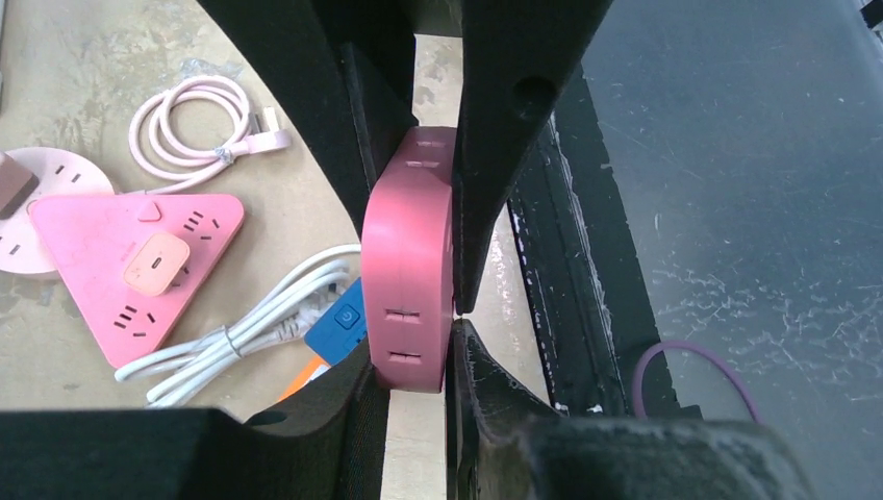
The along-axis distance from the fingertips to the pink triangular power strip at [93, 228] works out to 6 in.
The pink triangular power strip at [93, 228] lies to the gripper's left.
